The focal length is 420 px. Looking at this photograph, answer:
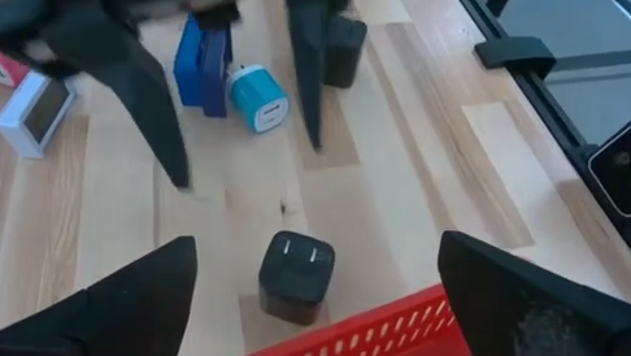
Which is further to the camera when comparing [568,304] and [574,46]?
[574,46]

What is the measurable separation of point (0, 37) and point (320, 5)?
4.95 inches

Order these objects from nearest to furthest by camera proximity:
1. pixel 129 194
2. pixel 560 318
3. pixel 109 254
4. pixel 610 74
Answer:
pixel 560 318 < pixel 109 254 < pixel 129 194 < pixel 610 74

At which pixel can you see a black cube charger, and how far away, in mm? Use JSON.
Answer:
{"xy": [295, 272], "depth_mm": 194}

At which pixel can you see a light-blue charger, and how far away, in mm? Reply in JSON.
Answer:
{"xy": [260, 96], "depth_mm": 269}

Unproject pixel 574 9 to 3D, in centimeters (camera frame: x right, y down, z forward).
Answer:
(116.7, -76.1, 197.0)

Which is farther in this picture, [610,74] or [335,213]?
[610,74]

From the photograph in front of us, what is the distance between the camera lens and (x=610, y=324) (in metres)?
0.064

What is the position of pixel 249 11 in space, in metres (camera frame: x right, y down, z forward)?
(-0.058, -0.146, 0.364)

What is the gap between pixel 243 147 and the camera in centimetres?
28.0

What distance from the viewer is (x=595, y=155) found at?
0.274 metres

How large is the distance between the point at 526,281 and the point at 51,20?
183 millimetres

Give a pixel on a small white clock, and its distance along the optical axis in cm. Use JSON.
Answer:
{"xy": [37, 107], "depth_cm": 25.0}

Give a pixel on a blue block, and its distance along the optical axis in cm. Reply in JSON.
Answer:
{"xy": [208, 61], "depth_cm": 27.5}

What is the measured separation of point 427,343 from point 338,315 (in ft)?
0.155

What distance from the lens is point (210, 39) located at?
0.287 metres

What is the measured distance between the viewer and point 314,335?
165mm

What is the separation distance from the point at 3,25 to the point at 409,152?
23.3 cm

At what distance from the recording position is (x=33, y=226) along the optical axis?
9.27 inches

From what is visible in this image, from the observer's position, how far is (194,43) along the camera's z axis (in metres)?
0.281

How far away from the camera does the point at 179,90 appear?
0.284 m
